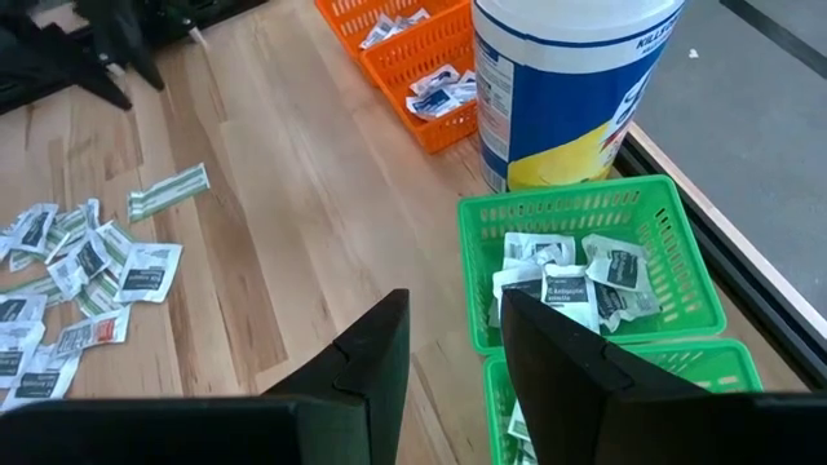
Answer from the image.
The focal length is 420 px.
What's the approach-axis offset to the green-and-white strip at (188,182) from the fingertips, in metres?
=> Approximately 0.32 metres
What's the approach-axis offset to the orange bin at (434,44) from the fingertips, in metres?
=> Approximately 0.36 metres
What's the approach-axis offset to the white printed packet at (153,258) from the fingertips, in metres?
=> Approximately 0.26 metres
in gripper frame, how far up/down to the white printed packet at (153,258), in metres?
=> 0.10 metres down
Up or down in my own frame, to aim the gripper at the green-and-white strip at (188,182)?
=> Down
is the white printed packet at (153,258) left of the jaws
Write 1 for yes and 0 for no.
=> 1
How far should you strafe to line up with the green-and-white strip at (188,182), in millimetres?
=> 249 millimetres left
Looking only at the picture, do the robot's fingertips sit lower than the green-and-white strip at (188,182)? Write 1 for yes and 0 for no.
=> 1
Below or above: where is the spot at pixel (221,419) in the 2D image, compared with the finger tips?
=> Below
